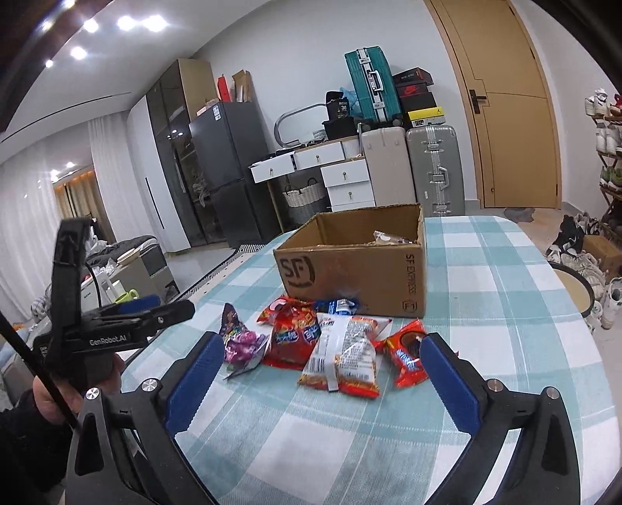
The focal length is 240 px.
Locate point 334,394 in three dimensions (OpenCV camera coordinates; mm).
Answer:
(12, 123, 211)

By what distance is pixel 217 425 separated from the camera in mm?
203

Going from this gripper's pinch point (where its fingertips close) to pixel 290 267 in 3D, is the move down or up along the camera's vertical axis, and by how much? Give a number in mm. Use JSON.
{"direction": "up", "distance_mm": 39}

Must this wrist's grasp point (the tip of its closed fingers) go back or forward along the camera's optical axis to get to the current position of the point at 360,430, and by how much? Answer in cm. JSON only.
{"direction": "forward", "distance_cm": 4.0}

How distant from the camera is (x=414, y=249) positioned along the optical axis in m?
0.232

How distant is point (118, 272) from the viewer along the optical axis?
0.938 m

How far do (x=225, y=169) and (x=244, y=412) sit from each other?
7.316ft

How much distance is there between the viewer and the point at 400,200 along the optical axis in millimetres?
1590

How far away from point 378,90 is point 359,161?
0.560 metres

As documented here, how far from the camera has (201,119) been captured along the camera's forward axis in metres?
1.758

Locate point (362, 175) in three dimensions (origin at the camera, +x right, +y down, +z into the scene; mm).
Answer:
(289, -671, 1605)

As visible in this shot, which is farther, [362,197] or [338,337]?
[362,197]

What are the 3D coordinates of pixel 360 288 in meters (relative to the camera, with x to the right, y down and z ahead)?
(0.047, 0.023, 0.285)

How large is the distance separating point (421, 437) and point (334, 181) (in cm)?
175.2

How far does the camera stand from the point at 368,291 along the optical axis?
0.282 metres

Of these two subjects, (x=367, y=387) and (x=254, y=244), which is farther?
(x=254, y=244)

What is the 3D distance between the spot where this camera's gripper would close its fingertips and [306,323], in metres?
0.124

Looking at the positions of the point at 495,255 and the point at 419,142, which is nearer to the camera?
the point at 495,255

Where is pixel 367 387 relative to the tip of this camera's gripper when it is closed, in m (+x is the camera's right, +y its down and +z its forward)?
(0.040, 0.072, 0.068)

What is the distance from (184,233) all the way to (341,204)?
2168 mm

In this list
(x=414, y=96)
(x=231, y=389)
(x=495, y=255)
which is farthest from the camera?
(x=414, y=96)

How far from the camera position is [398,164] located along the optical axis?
4.790ft

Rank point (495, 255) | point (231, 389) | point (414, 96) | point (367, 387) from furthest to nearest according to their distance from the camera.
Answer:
point (414, 96)
point (495, 255)
point (231, 389)
point (367, 387)

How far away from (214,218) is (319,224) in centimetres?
236.9

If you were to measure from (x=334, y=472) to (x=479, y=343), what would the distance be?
0.196 m

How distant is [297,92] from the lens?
5.929 feet

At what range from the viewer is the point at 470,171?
5.413 ft
